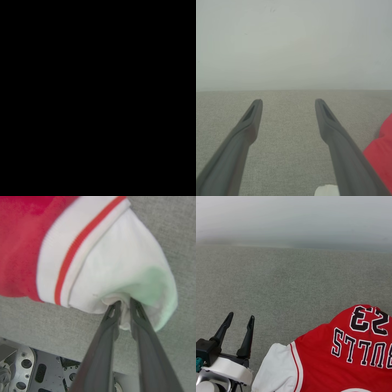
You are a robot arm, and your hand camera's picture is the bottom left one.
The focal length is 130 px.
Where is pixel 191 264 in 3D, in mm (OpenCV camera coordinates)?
(75, -24, 95)

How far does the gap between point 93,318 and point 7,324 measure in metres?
0.08

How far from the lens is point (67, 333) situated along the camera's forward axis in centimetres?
12.8

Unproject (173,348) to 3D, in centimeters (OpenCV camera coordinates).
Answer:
(6.9, 5.1, 11.3)

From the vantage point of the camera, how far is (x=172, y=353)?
11.4 cm

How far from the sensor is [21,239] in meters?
0.10

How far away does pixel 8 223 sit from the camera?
0.11 metres

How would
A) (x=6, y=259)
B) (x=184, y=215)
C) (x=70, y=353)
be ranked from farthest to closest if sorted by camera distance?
(x=70, y=353) > (x=6, y=259) > (x=184, y=215)

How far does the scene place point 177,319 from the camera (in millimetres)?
106

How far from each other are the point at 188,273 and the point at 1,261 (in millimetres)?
147

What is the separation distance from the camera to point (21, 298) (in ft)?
0.42

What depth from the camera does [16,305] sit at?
0.434ft

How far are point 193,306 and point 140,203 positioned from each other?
0.310 feet

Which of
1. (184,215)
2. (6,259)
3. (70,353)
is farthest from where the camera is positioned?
(70,353)

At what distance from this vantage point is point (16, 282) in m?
0.11

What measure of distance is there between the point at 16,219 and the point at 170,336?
0.15m

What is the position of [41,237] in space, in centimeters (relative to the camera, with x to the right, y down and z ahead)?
(-4.0, -4.0, 10.1)

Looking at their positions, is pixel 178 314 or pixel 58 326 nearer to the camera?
pixel 178 314

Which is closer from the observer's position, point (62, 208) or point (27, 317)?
point (62, 208)

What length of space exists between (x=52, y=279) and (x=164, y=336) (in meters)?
0.10

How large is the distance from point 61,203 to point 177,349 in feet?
0.50

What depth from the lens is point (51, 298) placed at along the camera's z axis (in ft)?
0.36

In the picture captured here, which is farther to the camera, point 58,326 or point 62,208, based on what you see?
point 58,326
